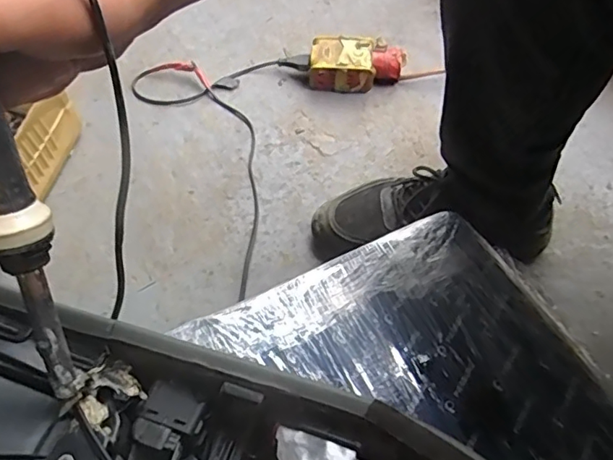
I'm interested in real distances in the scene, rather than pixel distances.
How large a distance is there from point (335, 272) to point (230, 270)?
0.219 metres

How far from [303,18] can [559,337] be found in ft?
2.076

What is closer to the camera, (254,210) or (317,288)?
(317,288)

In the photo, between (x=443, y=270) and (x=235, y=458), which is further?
(x=443, y=270)

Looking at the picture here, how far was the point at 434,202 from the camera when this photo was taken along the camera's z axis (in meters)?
0.534

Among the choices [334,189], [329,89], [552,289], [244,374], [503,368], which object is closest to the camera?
[244,374]

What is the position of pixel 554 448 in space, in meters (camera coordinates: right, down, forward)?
(0.159, 0.140, 0.344)

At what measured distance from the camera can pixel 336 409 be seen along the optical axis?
0.279 m

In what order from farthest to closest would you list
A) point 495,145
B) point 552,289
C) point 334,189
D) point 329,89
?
point 329,89 > point 334,189 > point 552,289 > point 495,145

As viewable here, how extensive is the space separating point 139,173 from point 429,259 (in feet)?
1.300

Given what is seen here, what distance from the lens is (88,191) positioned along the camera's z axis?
0.643 metres

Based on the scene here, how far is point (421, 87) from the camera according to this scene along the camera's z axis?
29.67 inches

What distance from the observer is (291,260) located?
604 mm

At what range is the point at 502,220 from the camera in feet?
1.671

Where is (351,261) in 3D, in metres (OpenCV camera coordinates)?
(0.035, 0.024, 0.411)

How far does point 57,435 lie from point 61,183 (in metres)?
0.427

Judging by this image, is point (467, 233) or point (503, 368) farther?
point (467, 233)

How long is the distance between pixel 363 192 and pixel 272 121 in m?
0.190

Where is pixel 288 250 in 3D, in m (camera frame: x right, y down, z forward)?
(-0.021, 0.023, 0.612)

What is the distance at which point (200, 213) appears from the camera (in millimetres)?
634

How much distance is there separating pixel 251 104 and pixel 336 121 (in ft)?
0.394

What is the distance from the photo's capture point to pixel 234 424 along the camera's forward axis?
301mm

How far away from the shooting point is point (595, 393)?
1.188 ft
